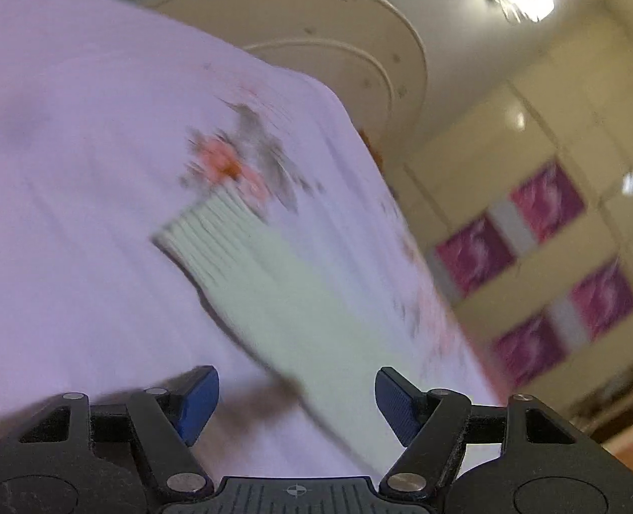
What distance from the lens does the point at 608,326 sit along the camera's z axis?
1997 millimetres

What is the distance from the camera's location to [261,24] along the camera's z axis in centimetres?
86.9

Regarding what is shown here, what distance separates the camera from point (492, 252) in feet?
7.65

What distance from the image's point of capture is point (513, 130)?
2.22m

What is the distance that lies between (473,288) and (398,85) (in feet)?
4.83

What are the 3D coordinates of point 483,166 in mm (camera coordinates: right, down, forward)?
(1138, -630, 2326)

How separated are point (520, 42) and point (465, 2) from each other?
85.6 centimetres

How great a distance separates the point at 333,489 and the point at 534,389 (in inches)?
111.41

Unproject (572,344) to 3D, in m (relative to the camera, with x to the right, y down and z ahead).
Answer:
(1.809, 0.570, 2.116)

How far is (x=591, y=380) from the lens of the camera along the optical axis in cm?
205.3

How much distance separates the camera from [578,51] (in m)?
1.95

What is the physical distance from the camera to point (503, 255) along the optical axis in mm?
2305

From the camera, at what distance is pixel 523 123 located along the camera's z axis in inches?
86.30

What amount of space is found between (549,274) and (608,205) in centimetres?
68.2

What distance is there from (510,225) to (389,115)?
3.835 ft

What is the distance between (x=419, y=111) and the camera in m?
1.93

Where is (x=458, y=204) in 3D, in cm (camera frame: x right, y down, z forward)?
(96.5, -36.8, 240.8)

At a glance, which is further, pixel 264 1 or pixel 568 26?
pixel 568 26

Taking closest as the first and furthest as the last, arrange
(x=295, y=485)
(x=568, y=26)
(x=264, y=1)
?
(x=295, y=485) < (x=264, y=1) < (x=568, y=26)

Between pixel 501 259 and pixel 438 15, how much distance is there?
1.64 m

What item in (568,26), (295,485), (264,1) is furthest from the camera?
(568,26)

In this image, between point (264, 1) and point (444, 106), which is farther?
point (444, 106)
